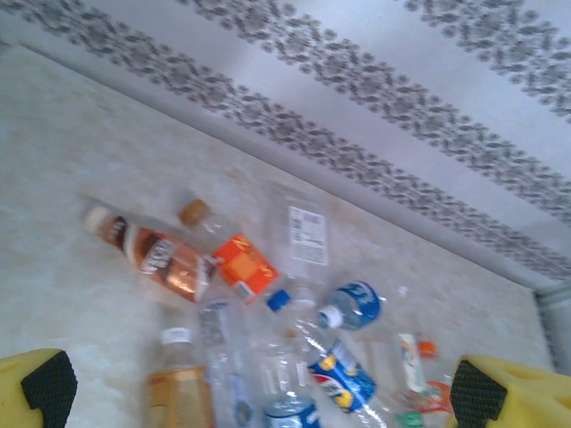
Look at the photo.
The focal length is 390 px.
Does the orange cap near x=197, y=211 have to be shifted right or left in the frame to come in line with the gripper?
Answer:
Right.
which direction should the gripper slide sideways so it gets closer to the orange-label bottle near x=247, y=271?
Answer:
Left.
